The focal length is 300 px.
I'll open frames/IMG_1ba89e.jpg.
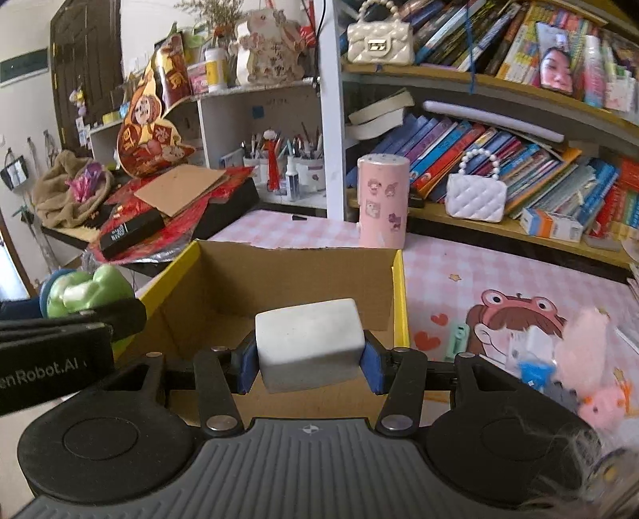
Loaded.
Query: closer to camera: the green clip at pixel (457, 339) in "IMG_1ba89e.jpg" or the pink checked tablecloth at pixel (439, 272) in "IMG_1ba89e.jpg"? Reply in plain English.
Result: The green clip is in front.
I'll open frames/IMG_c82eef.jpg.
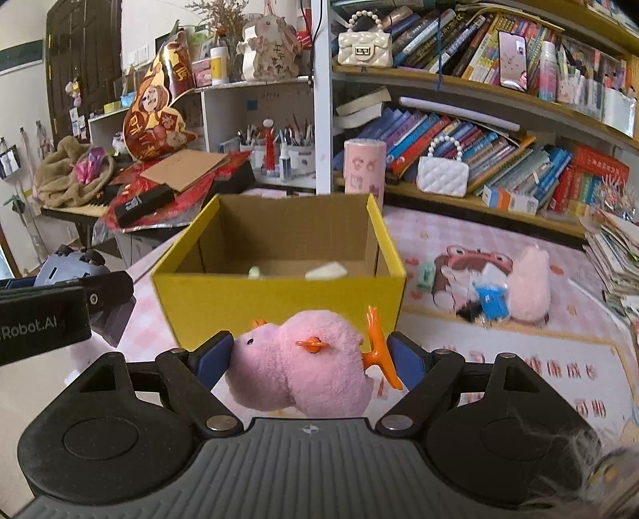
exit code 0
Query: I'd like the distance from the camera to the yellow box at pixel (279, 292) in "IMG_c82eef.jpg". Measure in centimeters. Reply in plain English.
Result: Roughly 26.5 cm.
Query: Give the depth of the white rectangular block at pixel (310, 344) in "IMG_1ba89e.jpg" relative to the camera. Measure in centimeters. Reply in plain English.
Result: About 12.1 cm from the camera.
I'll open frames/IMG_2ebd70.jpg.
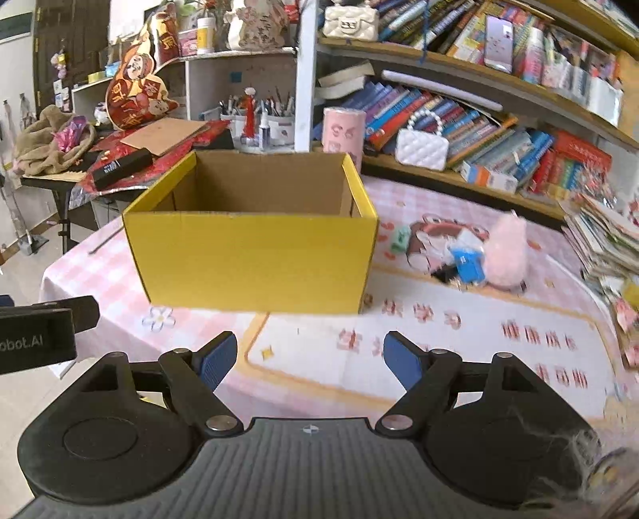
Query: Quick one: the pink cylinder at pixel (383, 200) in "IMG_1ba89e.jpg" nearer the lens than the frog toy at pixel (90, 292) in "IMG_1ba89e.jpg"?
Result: nope
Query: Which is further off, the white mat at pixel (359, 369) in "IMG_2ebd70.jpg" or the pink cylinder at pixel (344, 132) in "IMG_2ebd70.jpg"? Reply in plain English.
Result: The pink cylinder sits farther back.
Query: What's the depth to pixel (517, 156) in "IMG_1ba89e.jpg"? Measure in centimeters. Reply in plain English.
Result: 47.9 cm, roughly.
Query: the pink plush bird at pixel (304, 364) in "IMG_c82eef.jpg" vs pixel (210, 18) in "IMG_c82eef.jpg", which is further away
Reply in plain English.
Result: Pixel (210, 18) in "IMG_c82eef.jpg".
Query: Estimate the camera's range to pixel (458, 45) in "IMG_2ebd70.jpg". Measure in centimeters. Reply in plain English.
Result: 51.3 cm or so.
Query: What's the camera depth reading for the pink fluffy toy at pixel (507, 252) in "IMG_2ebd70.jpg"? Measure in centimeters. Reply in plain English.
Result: About 34.5 cm from the camera.
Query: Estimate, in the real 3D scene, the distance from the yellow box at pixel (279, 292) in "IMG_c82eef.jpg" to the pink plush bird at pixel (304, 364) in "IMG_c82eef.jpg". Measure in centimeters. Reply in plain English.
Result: It comes to 15.3 cm.
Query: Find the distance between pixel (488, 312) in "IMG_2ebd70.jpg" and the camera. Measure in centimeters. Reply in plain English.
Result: Around 33.8 cm.
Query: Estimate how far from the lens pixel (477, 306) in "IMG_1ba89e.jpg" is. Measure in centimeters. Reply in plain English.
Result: 39.1 cm or so.
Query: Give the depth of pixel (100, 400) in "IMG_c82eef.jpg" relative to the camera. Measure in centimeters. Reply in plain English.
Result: Close to 5.4 cm.
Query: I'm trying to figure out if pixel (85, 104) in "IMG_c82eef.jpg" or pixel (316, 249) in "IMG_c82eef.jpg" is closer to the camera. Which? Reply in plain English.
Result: Pixel (316, 249) in "IMG_c82eef.jpg", I think.
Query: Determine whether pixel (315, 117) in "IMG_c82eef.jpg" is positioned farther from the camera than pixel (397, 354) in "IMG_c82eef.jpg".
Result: yep
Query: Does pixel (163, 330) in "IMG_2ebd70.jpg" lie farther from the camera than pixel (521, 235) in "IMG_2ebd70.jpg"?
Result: nope
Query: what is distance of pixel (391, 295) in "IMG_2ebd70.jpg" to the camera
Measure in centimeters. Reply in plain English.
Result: That's 35.7 cm.
